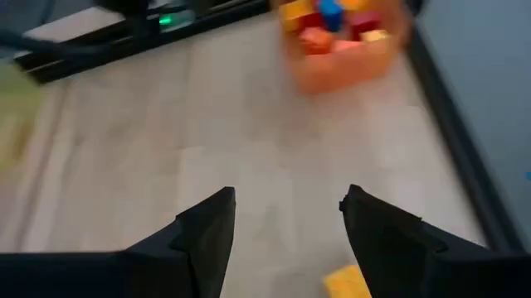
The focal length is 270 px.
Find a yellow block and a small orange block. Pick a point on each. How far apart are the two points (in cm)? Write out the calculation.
Yellow block: at (345, 284), depth ≈ 22.5 cm
Small orange block: at (316, 38), depth ≈ 32.7 cm
Offset across the image ≈ 24.9 cm
Depth offset = 32.7 − 22.5 = 10.2 cm
Straight-line distance = √(offset across the image² + depth offset²) = √(24.9² + 10.2²) = 26.9 cm
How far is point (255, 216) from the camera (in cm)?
29.2
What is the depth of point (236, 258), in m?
0.279
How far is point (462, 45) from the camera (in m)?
0.314
